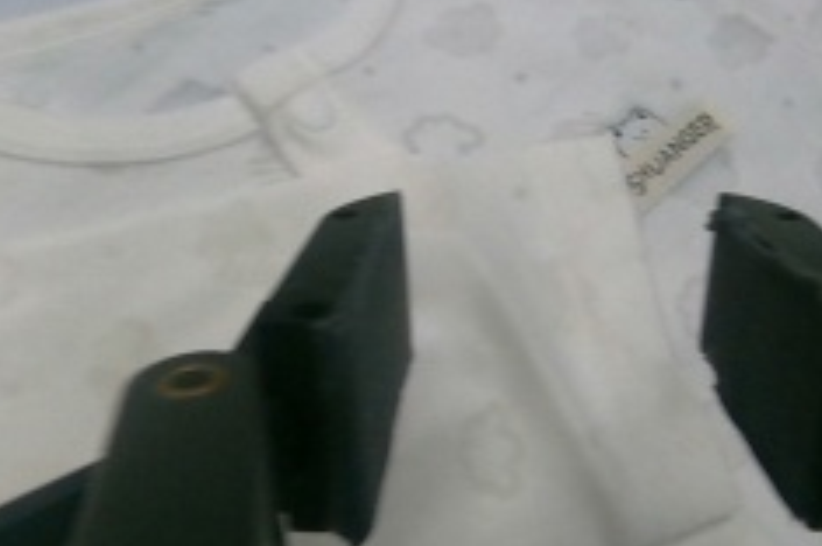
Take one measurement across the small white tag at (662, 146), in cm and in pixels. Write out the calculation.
Actual size ≈ 2.1 cm
Edge pixels: (628, 112), (690, 174)
Apparent size = √((690 - 628)² + (174 - 112)²) = 88 px
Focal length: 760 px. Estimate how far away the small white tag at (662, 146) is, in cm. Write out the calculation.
Distance from the camera = focal length × actual size / apparent size = 760 × 2.1 / 88 = 18.1 cm
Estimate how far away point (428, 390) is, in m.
0.139
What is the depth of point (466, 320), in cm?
14.6
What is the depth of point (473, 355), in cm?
14.3
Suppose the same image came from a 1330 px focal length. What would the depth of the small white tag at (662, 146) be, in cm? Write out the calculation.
Distance from the camera = focal length × actual size / apparent size = 1330 × 2.1 / 88 = 31.7 cm
